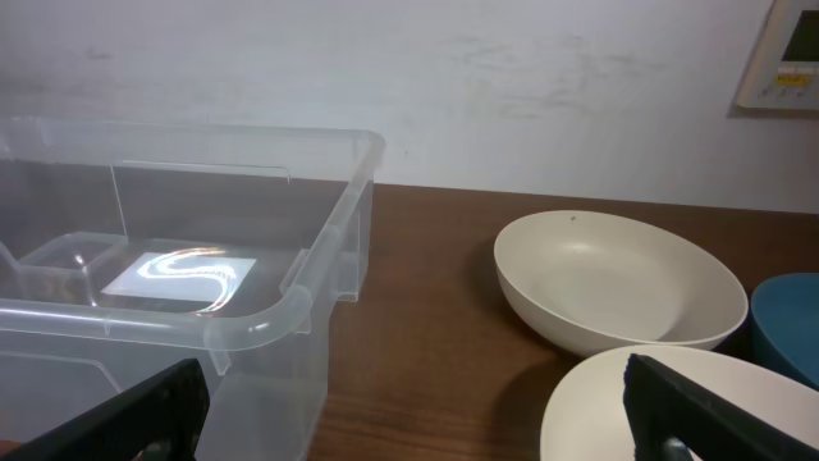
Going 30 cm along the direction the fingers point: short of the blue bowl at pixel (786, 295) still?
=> No
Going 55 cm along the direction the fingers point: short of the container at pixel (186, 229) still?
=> No
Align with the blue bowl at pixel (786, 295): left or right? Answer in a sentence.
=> To bring the tool in line with the blue bowl at pixel (786, 295), nudge it right.
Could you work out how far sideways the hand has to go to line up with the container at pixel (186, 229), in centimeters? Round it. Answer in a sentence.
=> Lining my fingers up with the container at pixel (186, 229) takes a sideways move of 25 cm left.
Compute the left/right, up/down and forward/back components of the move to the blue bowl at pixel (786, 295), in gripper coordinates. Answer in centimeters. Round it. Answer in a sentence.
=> The fingertips will meet the blue bowl at pixel (786, 295) after a gripper-frame move of 31 cm right, 12 cm down and 22 cm forward.
